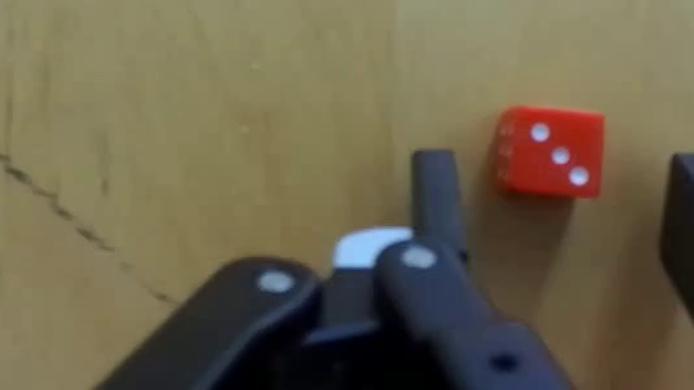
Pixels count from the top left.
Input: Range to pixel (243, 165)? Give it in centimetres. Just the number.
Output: 17.4
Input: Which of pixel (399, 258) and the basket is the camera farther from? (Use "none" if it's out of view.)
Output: none
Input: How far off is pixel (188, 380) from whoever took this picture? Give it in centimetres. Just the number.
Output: 10.2
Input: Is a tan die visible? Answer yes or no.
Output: No.
